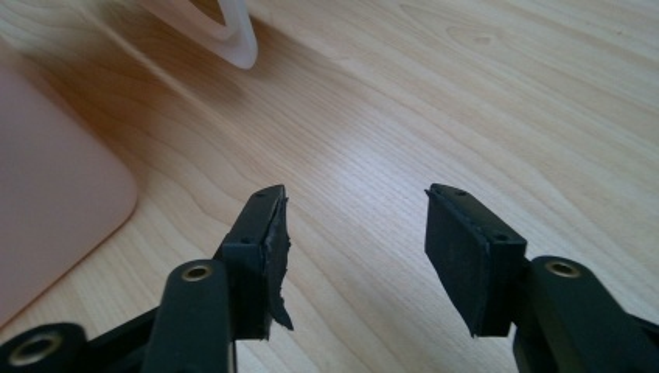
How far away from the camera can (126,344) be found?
6.1cm

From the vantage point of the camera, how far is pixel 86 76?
23.8cm

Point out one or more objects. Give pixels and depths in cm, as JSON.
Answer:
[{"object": "wall", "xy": [55, 195], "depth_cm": 14.0}]

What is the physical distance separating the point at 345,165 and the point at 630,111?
15.0 cm

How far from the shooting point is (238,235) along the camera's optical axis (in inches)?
2.91

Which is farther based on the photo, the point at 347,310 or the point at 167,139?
the point at 167,139

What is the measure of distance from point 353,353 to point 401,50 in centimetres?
17.6

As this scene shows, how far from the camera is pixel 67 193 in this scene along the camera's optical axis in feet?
0.473

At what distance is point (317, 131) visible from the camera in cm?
19.2

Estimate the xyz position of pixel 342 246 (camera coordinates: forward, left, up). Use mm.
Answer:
(159, -6, -28)

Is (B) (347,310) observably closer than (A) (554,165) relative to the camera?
Yes

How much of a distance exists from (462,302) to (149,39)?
27.2cm

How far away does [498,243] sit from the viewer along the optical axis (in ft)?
0.227

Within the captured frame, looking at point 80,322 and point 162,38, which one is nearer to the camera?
point 80,322

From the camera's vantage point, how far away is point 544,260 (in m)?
0.069

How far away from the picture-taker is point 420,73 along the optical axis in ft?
0.666

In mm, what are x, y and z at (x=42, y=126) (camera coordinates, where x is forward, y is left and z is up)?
(127, 108, 23)

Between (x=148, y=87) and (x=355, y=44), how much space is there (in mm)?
141
